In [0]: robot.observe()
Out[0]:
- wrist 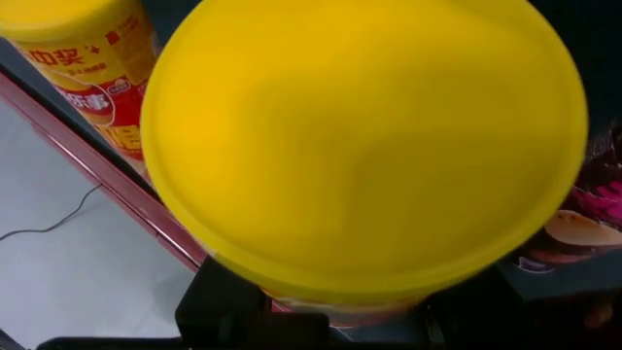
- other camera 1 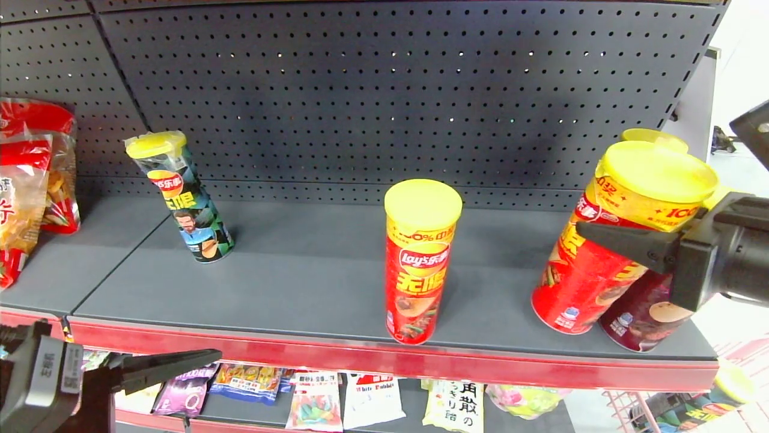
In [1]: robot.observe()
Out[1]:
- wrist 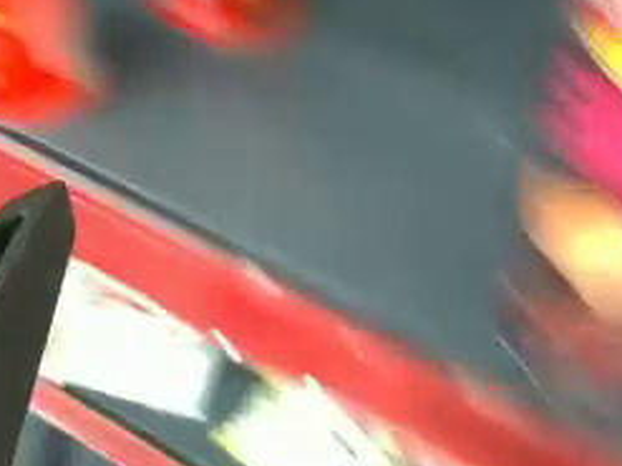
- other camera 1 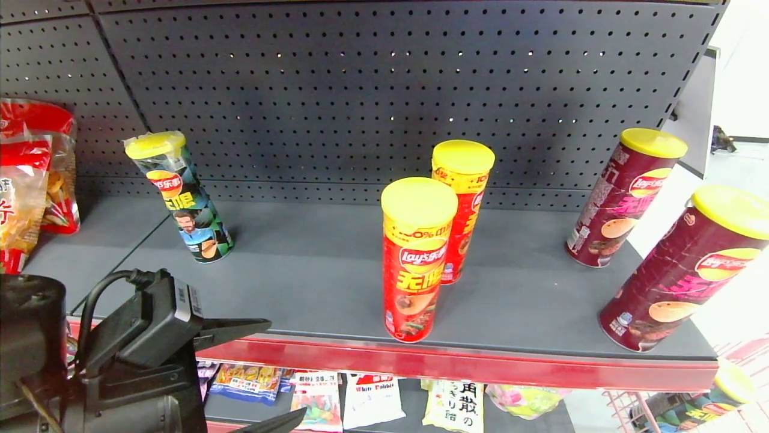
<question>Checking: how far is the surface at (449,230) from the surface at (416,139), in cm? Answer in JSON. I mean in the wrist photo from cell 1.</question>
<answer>{"value_cm": 5}</answer>
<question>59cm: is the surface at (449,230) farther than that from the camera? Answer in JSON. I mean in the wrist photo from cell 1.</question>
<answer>{"value": false}</answer>
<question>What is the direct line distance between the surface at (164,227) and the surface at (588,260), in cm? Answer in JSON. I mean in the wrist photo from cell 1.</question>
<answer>{"value_cm": 17}</answer>
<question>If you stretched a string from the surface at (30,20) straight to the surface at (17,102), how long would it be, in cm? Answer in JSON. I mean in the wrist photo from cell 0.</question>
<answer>{"value_cm": 37}</answer>
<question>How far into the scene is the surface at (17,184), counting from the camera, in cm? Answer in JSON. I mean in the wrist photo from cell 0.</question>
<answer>{"value_cm": 129}</answer>
